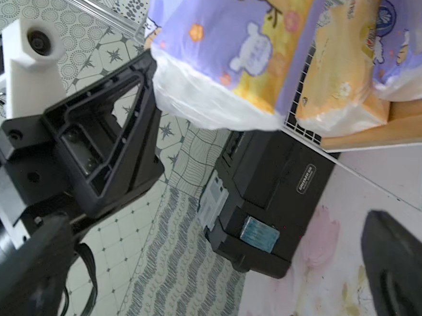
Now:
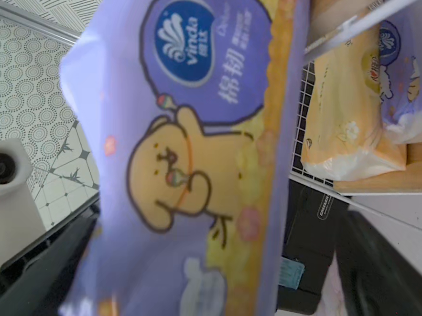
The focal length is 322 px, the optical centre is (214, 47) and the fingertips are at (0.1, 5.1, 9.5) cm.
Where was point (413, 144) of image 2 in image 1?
[396, 102]
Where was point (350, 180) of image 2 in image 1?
[337, 136]
